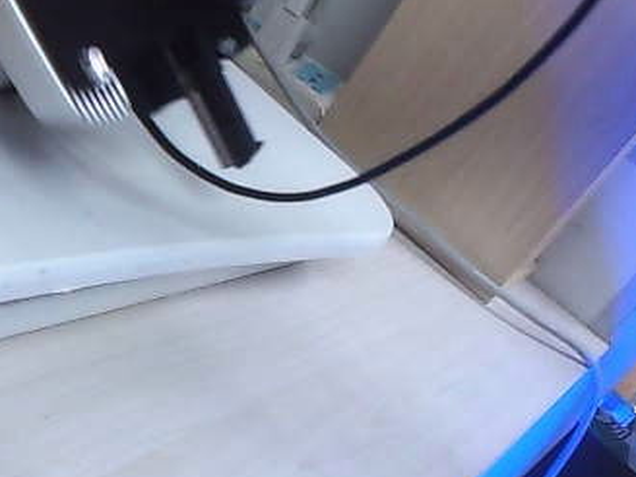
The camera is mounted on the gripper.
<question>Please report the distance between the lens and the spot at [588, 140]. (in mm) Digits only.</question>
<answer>670</answer>
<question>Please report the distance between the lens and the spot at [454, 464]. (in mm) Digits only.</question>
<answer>491</answer>
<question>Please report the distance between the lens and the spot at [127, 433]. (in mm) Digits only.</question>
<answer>355</answer>
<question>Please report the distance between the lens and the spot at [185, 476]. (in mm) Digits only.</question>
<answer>355</answer>
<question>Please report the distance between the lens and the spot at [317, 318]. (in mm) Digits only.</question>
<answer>530</answer>
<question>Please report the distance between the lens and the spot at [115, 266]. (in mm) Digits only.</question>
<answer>343</answer>
